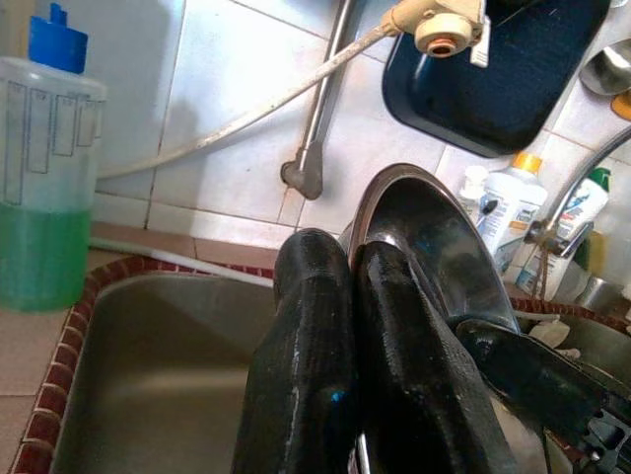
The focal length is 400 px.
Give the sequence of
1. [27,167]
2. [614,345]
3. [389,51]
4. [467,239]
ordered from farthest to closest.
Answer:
1. [614,345]
2. [389,51]
3. [27,167]
4. [467,239]

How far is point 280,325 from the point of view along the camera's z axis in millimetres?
68

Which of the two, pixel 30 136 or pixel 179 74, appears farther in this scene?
pixel 179 74

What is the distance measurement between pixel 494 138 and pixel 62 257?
537mm

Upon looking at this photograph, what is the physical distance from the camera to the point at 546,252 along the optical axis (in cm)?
70.0

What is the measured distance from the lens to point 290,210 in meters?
0.538

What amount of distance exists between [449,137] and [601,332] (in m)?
0.498

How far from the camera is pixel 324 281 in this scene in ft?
0.247

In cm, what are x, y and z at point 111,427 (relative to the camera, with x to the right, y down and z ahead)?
(-19.9, 18.3, 37.8)

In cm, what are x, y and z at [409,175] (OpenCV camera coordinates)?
(3.8, -2.6, 16.8)

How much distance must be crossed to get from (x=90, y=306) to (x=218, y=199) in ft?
0.680

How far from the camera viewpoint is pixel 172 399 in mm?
441

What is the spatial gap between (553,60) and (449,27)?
361mm

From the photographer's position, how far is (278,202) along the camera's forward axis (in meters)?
0.526

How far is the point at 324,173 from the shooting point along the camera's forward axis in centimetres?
53.4

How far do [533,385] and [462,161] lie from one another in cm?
47.8

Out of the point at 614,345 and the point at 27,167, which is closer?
the point at 27,167

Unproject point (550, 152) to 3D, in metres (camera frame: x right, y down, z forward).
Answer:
(0.382, -0.138, 0.656)

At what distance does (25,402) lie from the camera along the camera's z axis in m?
0.226

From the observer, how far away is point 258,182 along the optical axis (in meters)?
0.505

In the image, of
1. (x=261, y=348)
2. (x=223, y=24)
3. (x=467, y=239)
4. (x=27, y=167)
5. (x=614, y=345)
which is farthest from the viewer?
(x=614, y=345)

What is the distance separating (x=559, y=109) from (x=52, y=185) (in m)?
0.686
